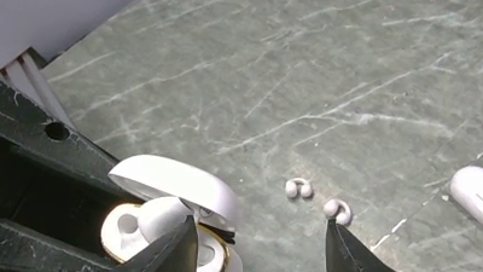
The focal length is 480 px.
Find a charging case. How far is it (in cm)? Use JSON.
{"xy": [147, 177], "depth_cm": 16.6}
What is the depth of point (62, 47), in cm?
71.8
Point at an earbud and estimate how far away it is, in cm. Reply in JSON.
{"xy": [335, 208], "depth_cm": 46.4}
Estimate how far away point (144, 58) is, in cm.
63.5
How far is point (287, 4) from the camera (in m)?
0.613
